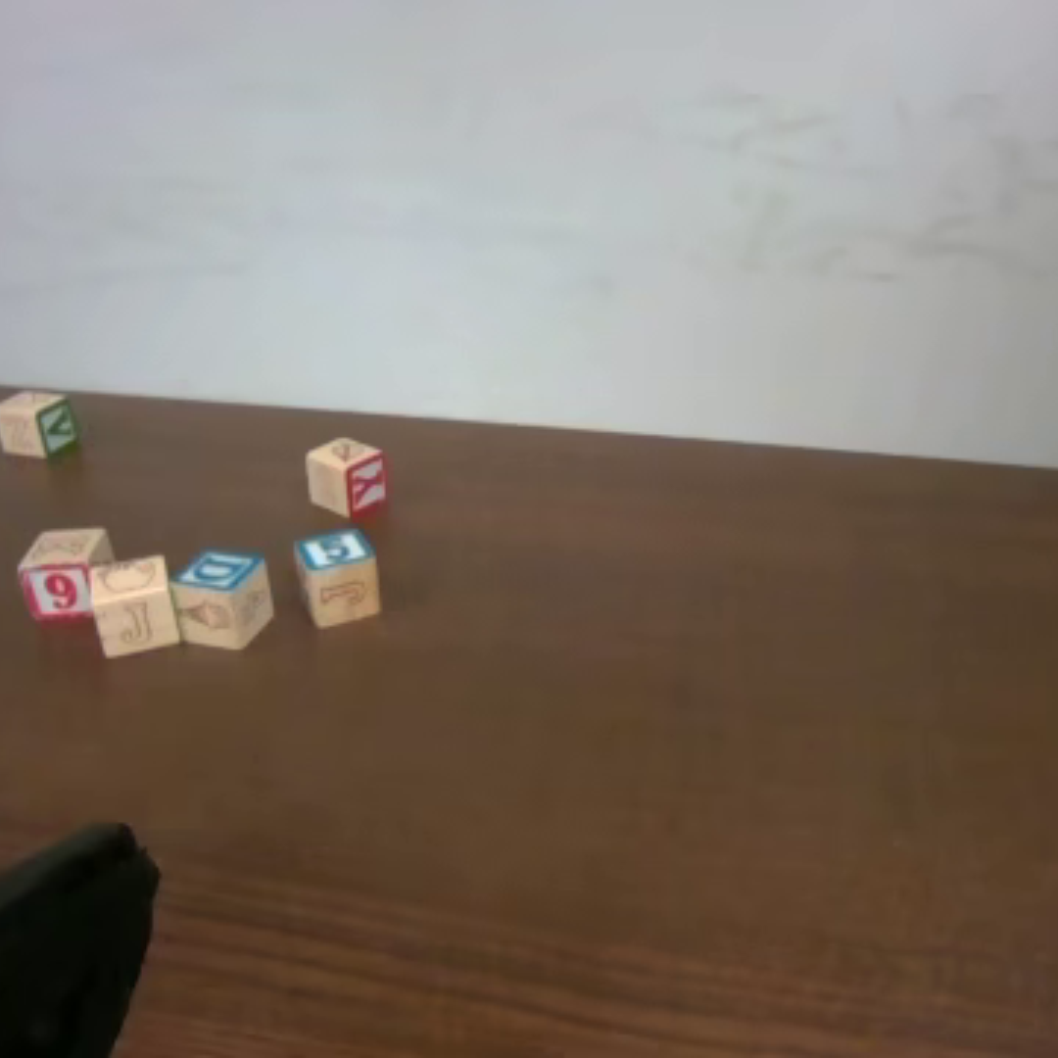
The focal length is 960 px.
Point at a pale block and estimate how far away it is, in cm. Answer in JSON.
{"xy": [136, 627], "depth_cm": 40.5}
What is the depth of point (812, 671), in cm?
41.4
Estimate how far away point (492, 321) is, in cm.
61.3
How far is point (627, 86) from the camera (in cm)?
53.2
